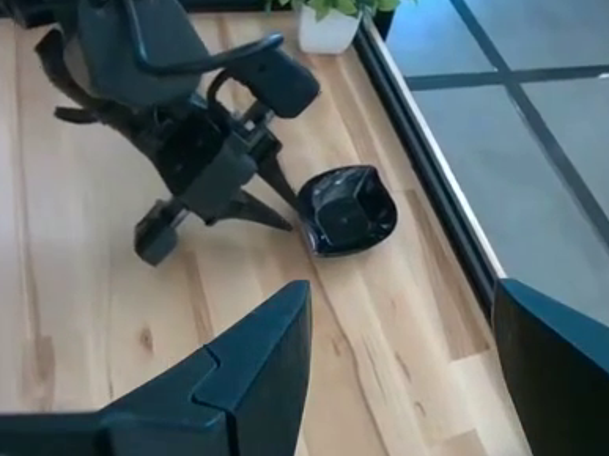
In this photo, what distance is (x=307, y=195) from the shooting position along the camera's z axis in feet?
1.486

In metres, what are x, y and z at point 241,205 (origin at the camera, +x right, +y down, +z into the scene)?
(-0.047, -0.018, 0.405)

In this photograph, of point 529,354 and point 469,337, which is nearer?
point 529,354

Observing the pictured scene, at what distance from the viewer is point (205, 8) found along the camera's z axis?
592 millimetres

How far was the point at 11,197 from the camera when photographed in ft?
1.452

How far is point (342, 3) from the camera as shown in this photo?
0.488 metres

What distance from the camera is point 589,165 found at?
1.786 meters

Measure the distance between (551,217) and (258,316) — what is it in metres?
1.755

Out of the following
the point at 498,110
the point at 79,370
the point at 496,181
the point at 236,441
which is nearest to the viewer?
the point at 236,441

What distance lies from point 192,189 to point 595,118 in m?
2.063

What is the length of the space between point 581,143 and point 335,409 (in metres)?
1.839

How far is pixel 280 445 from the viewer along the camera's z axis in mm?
83

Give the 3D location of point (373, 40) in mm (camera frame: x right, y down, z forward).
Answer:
(82, -220, 589)

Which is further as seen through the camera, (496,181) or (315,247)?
(496,181)

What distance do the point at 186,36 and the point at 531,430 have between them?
10.66 inches

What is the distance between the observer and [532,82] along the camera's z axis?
198.2 centimetres

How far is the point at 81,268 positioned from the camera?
419 mm

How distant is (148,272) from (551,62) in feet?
7.097

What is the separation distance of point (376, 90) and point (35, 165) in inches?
13.52

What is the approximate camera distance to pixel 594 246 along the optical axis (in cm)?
159.6

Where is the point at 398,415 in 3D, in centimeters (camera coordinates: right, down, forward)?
(7.3, 14.5, 39.1)

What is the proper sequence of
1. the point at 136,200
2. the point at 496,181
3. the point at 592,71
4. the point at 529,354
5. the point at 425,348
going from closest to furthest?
the point at 529,354 → the point at 425,348 → the point at 136,200 → the point at 496,181 → the point at 592,71
